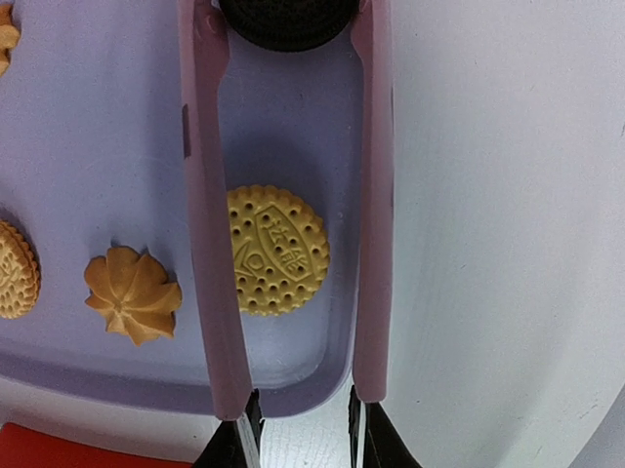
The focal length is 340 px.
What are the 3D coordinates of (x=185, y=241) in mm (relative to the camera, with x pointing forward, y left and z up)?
(121, 45, -3)

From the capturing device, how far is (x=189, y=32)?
0.262 feet

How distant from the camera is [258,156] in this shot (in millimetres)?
114

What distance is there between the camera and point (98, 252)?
119 millimetres

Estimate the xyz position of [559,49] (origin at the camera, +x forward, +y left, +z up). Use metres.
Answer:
(0.110, -0.119, 0.087)

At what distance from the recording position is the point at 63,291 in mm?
122

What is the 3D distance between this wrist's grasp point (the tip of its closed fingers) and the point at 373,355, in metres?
0.033

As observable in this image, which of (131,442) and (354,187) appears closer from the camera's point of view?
(354,187)

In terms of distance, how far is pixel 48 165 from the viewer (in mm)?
107

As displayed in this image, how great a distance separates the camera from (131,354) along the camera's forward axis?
134 millimetres

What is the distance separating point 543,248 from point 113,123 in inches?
7.77

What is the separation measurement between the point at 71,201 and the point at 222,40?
0.085 metres

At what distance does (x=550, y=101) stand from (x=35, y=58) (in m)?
0.224

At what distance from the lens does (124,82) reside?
0.102 meters

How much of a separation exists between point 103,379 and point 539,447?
325 mm

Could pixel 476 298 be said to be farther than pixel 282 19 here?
Yes

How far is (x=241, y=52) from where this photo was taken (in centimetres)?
10.3

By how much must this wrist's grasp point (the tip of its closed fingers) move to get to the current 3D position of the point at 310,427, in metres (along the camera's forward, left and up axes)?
(0.064, -0.003, -0.050)

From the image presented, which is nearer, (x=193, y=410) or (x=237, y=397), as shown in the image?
(x=237, y=397)

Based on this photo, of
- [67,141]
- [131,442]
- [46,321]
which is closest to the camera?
[67,141]

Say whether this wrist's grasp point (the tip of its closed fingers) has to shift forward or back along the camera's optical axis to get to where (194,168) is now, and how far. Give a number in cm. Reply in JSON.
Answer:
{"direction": "back", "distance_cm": 1.7}

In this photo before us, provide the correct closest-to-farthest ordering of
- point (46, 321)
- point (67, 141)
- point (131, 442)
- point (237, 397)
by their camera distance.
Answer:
1. point (237, 397)
2. point (67, 141)
3. point (46, 321)
4. point (131, 442)

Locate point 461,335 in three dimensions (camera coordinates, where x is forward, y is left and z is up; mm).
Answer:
(147, -76, -50)

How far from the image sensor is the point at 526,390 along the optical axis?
168 millimetres

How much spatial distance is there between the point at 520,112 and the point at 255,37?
0.368 ft

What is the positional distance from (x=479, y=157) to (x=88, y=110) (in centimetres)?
15.6

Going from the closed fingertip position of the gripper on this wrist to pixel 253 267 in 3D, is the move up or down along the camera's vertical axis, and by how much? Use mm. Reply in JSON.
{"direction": "up", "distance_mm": 41}
